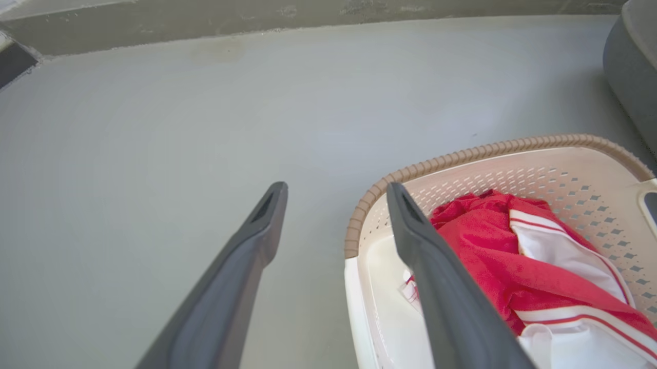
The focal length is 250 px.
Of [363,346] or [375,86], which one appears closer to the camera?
[363,346]

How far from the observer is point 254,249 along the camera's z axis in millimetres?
77

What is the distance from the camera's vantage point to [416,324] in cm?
28.5

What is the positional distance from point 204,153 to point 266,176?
98 millimetres

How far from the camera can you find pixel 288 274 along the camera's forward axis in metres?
0.30

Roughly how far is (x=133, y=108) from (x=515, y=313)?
55.8 cm

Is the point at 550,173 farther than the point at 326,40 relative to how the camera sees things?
No

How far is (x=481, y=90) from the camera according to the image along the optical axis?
413 millimetres

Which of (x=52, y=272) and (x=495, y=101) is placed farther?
(x=495, y=101)

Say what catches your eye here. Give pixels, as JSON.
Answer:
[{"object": "basket", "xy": [462, 154]}]

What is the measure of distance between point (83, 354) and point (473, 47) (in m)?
0.72

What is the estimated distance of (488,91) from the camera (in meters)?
0.41

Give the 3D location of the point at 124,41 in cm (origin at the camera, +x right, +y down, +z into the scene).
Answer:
(-34.7, -23.1, 41.4)

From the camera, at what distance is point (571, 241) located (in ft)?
0.83

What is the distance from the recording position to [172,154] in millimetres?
355

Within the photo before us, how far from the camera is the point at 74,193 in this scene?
1.079ft

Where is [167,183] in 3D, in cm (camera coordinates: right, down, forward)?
(-21.8, 1.0, 34.0)

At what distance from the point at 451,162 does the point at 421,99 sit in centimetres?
22.9
